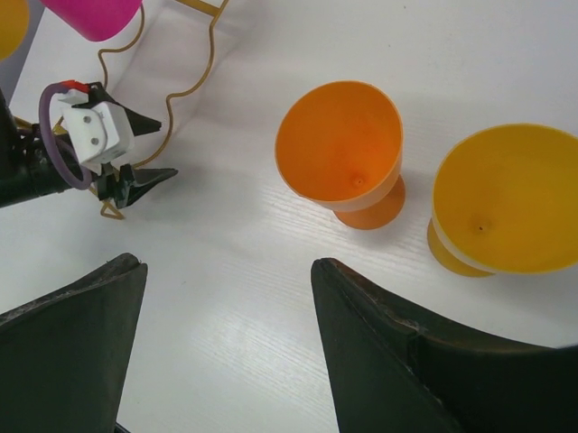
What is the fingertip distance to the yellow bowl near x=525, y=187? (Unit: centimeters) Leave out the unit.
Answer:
21.9
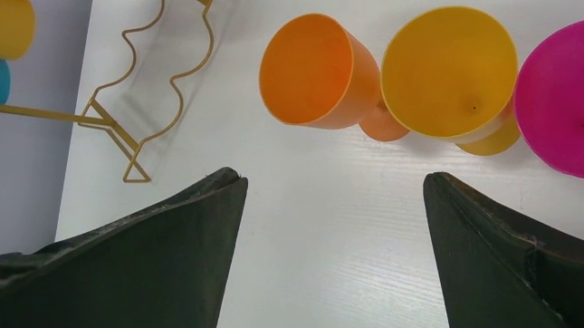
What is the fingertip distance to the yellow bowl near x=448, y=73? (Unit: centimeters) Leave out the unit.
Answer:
17.9
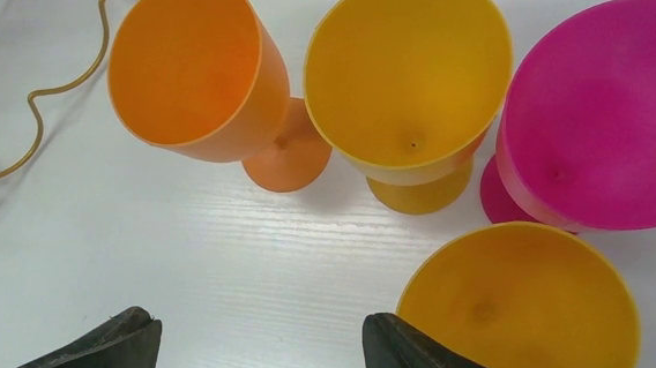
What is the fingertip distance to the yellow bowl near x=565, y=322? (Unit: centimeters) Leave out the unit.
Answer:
14.1
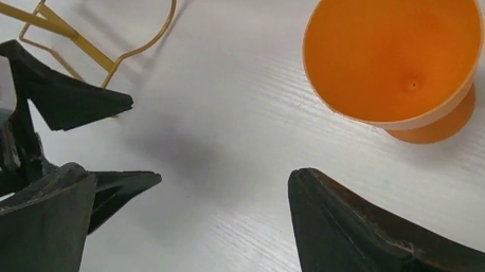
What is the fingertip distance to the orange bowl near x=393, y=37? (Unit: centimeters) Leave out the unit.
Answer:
19.1
